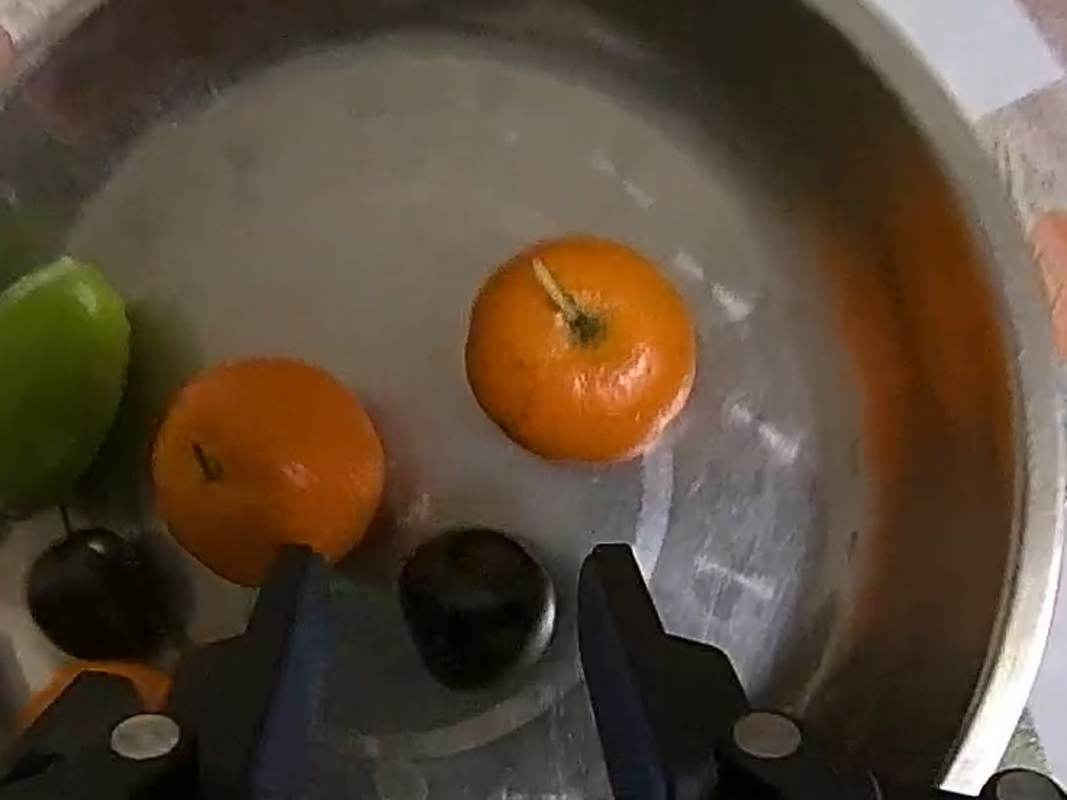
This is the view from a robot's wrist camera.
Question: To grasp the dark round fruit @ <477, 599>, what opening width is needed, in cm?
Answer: 2.4 centimetres

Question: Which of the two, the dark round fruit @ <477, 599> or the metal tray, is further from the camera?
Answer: The metal tray

